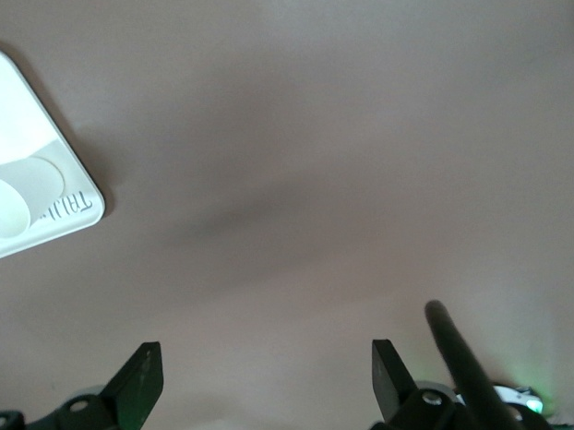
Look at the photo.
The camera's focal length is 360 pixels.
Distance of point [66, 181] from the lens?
Roughly 17.1 inches.

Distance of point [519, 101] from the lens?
Roughly 15.1 inches.

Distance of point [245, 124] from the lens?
Roughly 15.8 inches.

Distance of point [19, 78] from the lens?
Roughly 14.8 inches.

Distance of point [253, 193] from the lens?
Roughly 17.3 inches.

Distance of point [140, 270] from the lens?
Roughly 19.6 inches.

